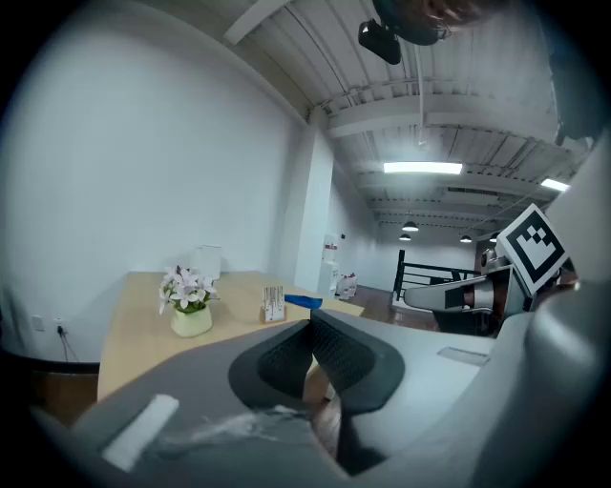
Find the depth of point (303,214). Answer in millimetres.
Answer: 1455 mm
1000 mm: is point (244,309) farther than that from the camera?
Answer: no
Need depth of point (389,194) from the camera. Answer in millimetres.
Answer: 3952 mm
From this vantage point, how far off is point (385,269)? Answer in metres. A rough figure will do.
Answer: 4.60 m
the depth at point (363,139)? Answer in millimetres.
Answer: 2061 mm
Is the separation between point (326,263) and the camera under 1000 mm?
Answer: no
